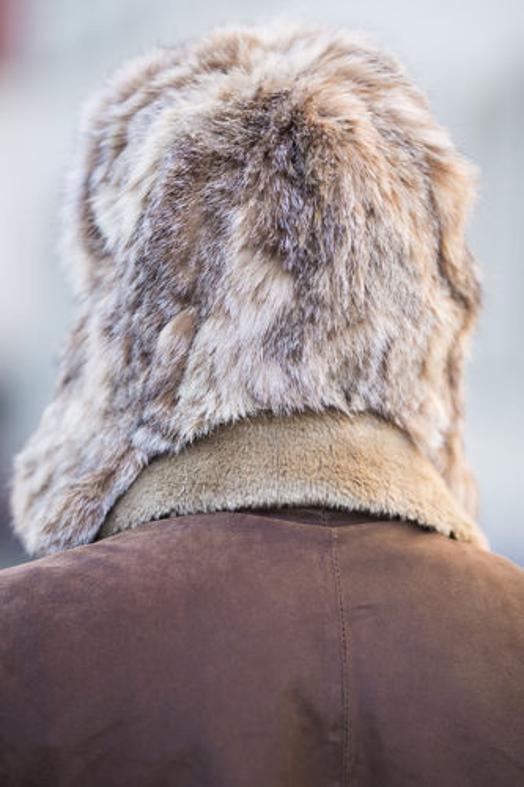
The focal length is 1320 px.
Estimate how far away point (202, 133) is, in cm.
83.5
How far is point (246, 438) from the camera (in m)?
0.816
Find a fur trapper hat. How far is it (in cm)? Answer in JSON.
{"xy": [254, 265], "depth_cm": 81.7}
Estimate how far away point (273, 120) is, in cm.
83.0
